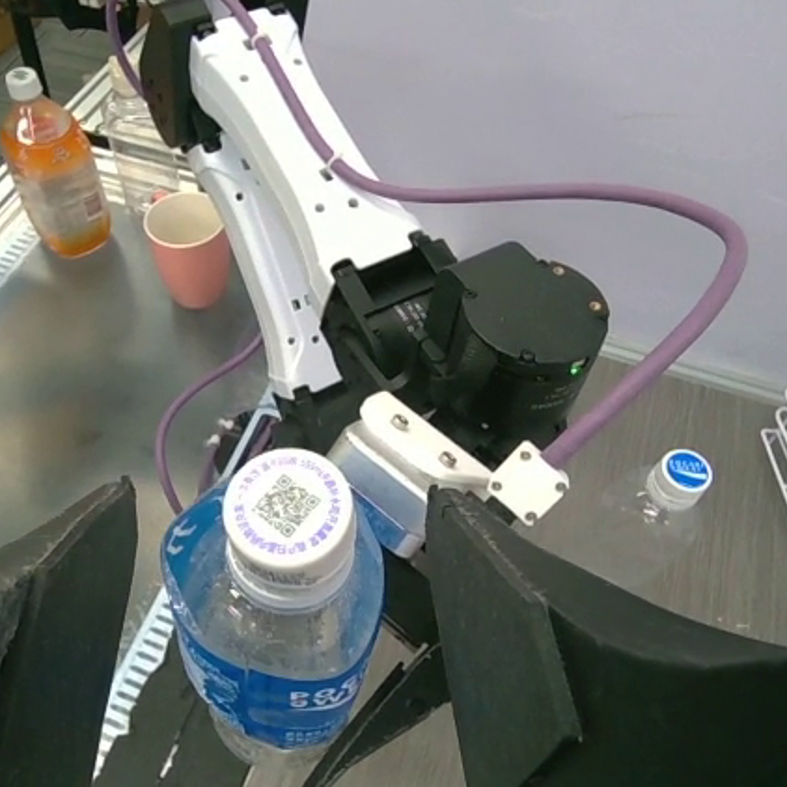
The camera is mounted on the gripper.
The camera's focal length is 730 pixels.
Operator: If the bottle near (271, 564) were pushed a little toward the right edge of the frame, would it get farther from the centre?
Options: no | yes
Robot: no
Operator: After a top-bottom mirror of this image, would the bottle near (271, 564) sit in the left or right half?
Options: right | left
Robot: left
